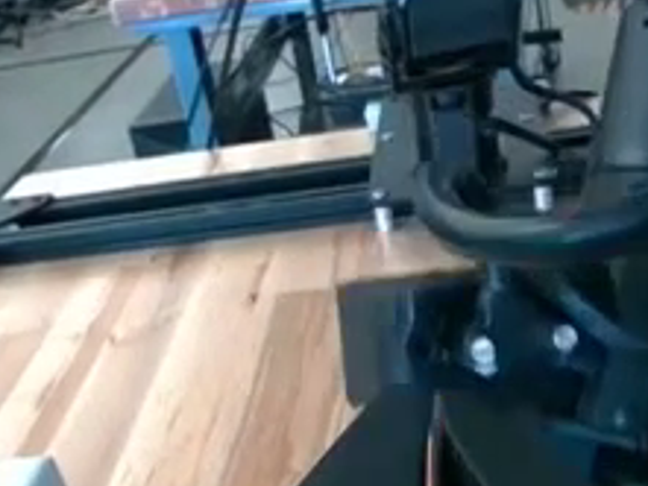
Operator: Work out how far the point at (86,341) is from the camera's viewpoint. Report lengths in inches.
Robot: 23.4
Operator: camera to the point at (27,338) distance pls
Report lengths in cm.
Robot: 61.4
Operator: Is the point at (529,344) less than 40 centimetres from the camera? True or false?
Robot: True
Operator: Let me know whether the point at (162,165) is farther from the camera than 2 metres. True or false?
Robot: False
